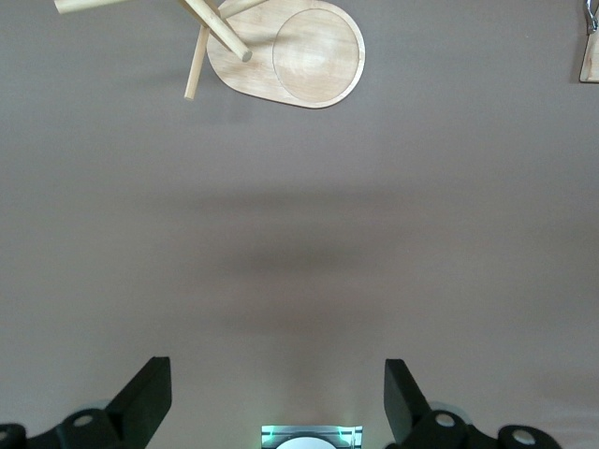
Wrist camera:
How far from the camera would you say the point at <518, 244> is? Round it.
It's 0.58 m away.

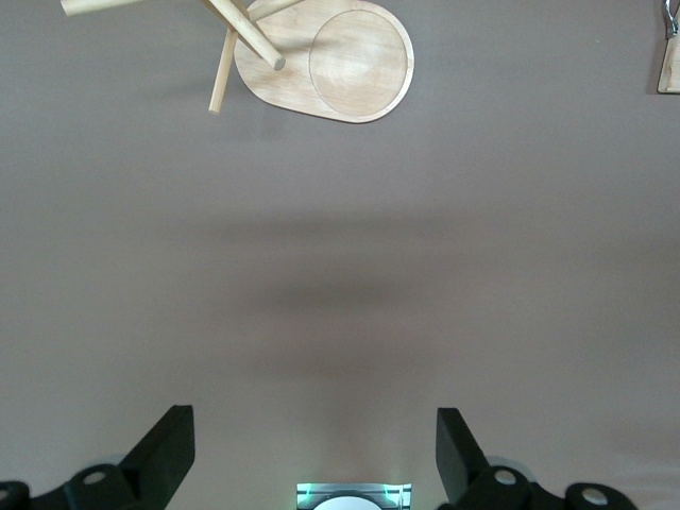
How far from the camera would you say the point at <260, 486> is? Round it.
It's 0.69 m away.

